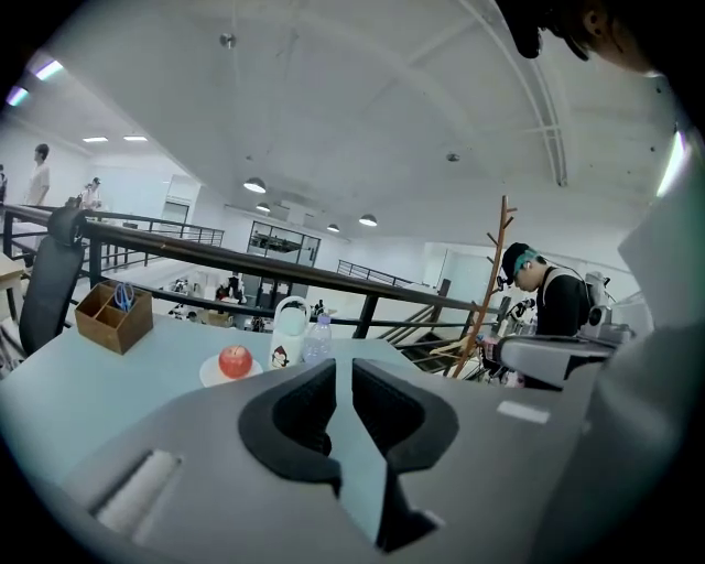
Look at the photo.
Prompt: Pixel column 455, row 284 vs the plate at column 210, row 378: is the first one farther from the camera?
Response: yes

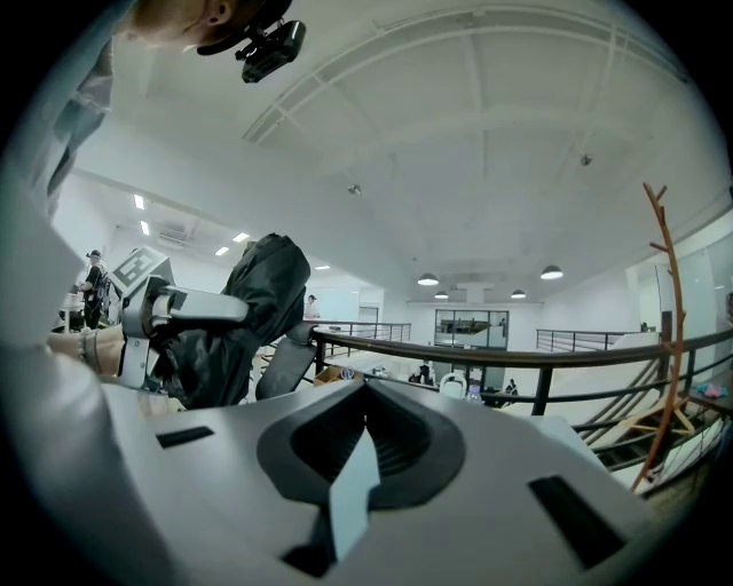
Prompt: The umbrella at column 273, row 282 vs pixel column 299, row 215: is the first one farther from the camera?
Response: no

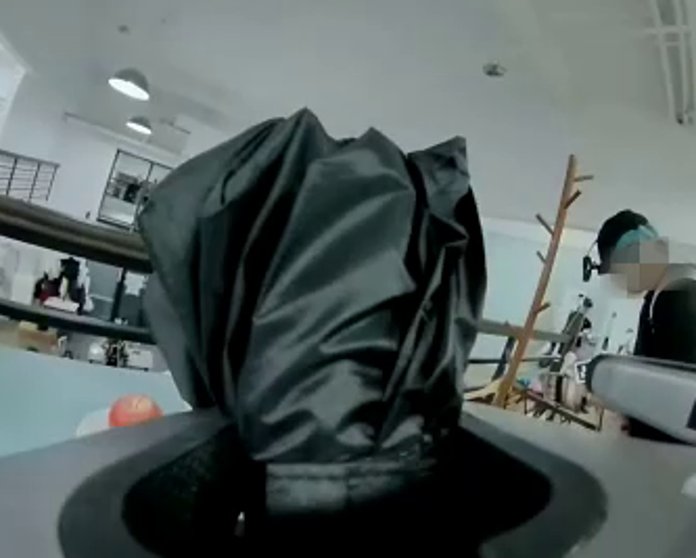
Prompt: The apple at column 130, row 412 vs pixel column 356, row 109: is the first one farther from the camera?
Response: no

